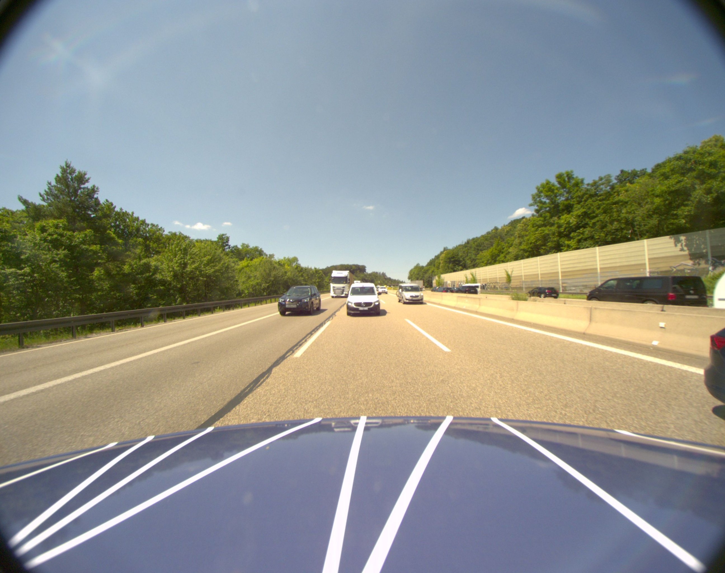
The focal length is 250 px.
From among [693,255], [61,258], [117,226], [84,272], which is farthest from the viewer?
[117,226]

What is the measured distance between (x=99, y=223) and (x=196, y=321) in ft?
43.1

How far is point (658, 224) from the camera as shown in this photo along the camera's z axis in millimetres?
28391

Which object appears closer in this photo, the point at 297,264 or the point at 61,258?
the point at 61,258

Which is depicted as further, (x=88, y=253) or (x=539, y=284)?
(x=539, y=284)

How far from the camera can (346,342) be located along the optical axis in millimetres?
7676

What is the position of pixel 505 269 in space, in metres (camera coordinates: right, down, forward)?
(26.97, -3.73, 48.50)

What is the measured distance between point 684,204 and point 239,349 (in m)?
41.7

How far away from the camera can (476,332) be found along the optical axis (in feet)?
28.9

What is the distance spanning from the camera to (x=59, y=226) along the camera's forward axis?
1529 cm

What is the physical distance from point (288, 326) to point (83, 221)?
62.0 ft

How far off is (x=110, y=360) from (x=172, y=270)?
19.0 m

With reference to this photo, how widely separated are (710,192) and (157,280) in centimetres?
4887

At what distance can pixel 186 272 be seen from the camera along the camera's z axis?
22093 millimetres

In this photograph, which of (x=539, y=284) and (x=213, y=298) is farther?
(x=539, y=284)

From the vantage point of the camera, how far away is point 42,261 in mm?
13120

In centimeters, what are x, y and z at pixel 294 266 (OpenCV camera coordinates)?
(-1596, -528, 5883)

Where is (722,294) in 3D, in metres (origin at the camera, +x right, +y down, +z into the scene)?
(14.39, 0.20, 10.22)

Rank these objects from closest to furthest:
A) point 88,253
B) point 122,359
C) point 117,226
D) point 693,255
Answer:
point 122,359, point 88,253, point 693,255, point 117,226

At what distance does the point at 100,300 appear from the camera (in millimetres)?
16702

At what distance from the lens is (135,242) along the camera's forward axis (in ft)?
130

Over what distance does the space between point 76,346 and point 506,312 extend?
52.3 ft

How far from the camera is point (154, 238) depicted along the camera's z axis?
43096 millimetres
